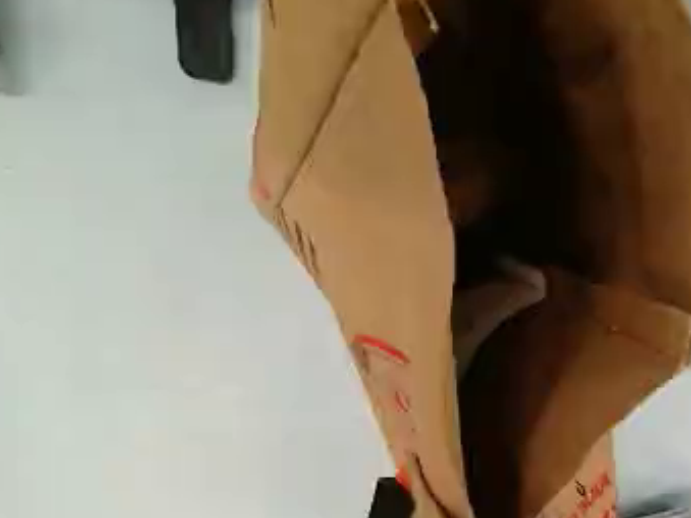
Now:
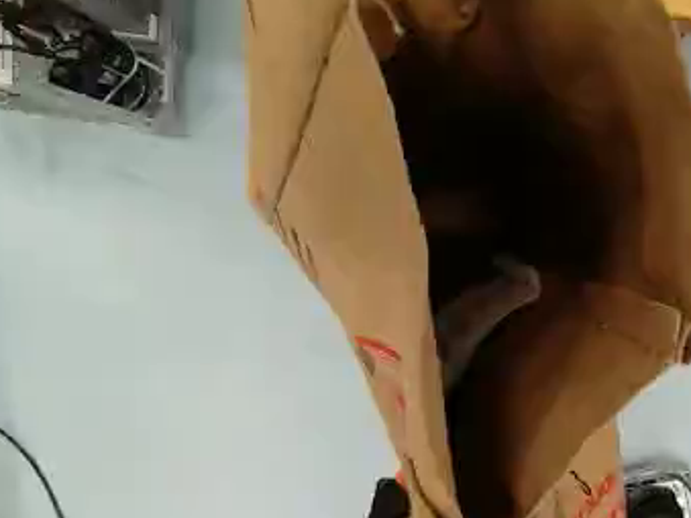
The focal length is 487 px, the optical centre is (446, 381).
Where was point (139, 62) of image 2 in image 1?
out of view
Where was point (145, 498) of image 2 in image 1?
out of view
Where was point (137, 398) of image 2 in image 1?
[17, 444]
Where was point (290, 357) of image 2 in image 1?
[206, 388]
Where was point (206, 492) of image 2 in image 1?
out of view
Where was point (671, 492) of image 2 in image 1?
out of view
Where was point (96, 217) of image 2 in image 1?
out of view
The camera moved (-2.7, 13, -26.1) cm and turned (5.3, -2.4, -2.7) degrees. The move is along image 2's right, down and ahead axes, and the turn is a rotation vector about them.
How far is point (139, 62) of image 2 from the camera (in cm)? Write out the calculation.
Same point in image 1: out of view, so can't triangulate
Depth ~ 88.6 cm
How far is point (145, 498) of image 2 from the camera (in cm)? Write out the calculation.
Same point in image 1: out of view, so can't triangulate
Depth ~ 128.7 cm
